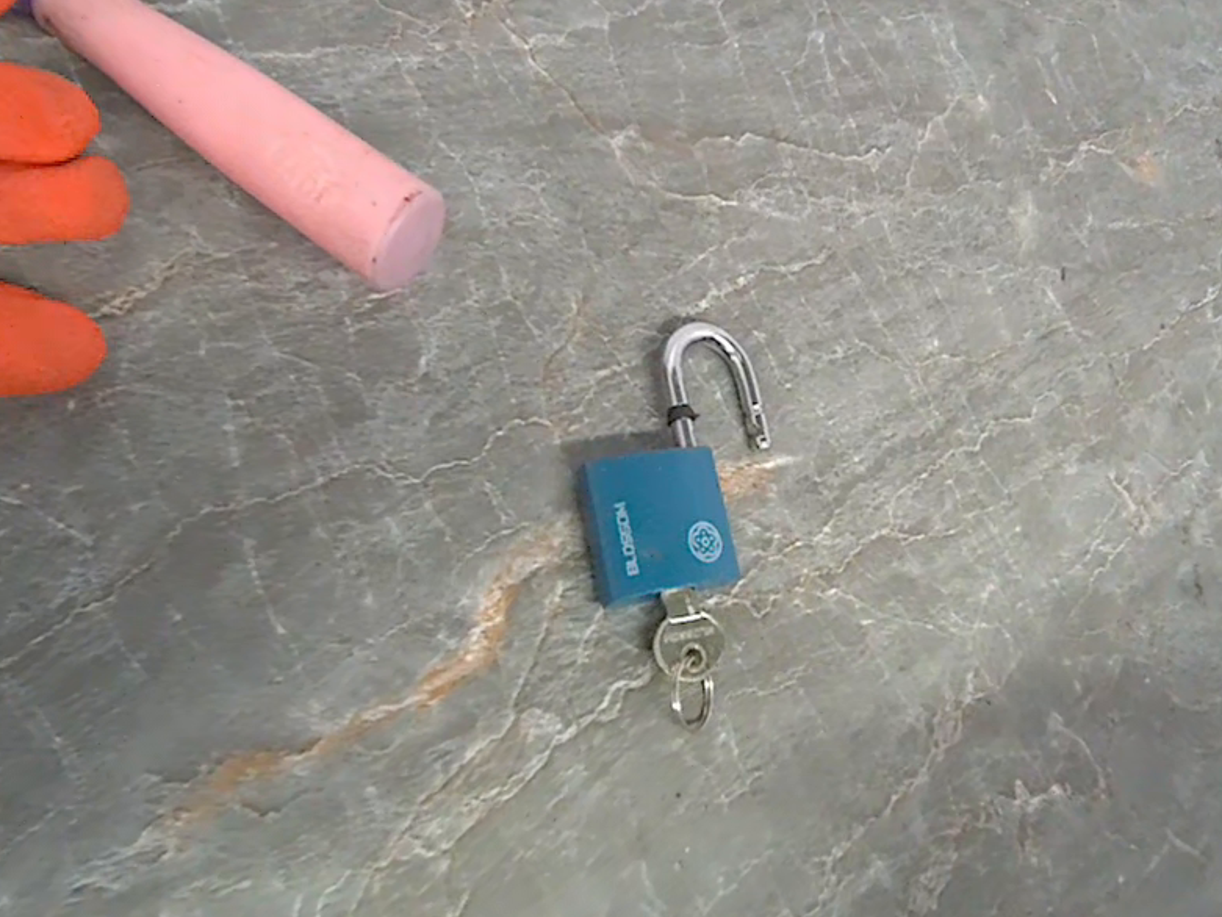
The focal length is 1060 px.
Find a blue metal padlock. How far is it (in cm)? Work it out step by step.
Position in the image: (661, 534)
Opposite edges: (582, 499), (730, 531)
Size in pixels = sqrt((730 - 582)^2 + (531 - 499)^2) = 151 px
Real size: about 3.9 cm
Distance = focal length * real size / size in pixels = 1060 * 3.9 / 151 = 27.4 cm
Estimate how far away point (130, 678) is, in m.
0.220
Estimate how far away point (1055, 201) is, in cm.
39.5
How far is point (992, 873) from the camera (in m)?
0.296
